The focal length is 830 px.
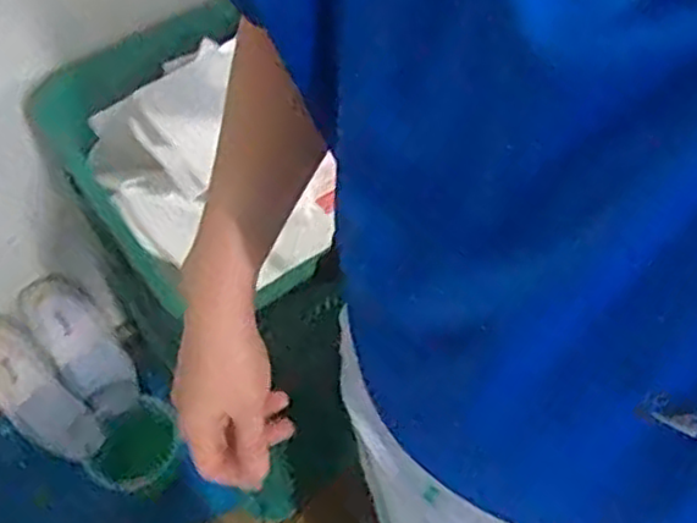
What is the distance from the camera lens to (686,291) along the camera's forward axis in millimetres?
202

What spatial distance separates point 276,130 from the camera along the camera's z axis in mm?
486

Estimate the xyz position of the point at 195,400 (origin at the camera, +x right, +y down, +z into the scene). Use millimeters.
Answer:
(-95, 87, 520)

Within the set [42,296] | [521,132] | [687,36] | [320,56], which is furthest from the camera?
[42,296]

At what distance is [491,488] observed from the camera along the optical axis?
0.351 metres

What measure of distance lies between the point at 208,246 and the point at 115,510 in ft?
3.015

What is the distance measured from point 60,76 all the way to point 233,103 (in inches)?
21.48

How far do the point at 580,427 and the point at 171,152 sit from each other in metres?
0.726

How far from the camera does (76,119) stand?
0.976 m

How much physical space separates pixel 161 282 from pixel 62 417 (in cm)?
47.2

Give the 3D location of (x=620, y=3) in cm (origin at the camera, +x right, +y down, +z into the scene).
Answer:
(6.3, -6.0, 19.4)

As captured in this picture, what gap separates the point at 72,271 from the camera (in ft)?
4.030

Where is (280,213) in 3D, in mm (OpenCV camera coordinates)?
(-42, -29, 508)

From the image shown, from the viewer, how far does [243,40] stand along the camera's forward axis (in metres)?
0.473

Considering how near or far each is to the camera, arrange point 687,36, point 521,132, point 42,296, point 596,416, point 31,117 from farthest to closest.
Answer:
point 42,296 > point 31,117 > point 596,416 > point 521,132 > point 687,36

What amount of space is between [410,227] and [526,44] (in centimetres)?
10.2

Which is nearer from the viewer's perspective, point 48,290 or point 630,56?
point 630,56

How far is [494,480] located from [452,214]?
0.125m

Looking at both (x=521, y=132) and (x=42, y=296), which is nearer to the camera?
(x=521, y=132)

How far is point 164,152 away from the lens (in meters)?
0.922

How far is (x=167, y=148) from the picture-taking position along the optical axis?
921mm

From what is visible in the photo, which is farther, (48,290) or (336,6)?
(48,290)

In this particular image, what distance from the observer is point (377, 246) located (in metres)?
0.343
